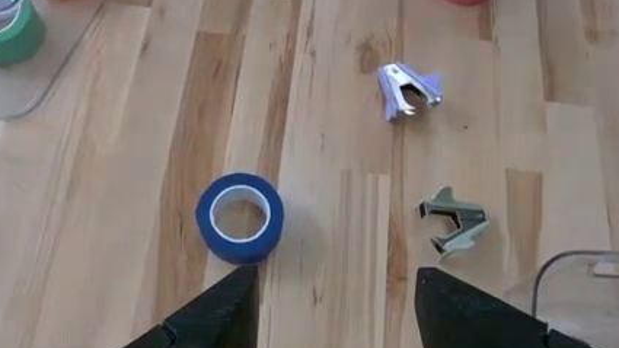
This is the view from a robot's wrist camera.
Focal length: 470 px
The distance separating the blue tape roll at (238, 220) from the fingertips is 25 centimetres.
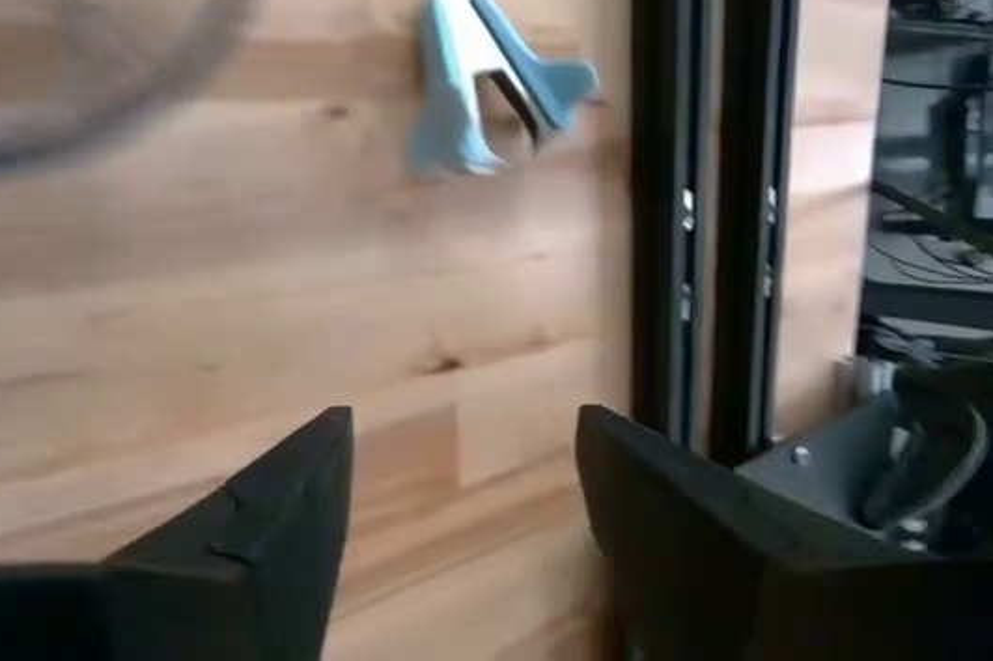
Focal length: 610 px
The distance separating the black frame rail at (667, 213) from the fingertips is 17 centimetres.
